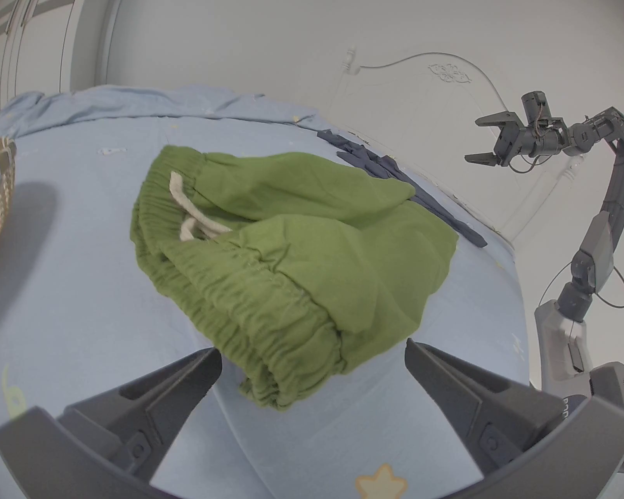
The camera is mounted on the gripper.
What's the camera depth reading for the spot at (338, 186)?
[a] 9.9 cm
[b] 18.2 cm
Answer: b
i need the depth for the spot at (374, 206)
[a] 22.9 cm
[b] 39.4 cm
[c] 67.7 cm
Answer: a
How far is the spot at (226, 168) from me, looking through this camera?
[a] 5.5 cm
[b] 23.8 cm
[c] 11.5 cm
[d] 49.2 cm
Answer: c
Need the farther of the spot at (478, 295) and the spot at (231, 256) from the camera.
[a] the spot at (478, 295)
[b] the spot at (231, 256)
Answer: a
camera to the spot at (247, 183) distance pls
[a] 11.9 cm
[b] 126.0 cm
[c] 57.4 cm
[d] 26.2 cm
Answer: a
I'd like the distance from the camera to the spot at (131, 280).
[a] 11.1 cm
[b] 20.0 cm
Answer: a
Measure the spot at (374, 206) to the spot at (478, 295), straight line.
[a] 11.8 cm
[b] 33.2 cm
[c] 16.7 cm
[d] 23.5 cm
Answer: d
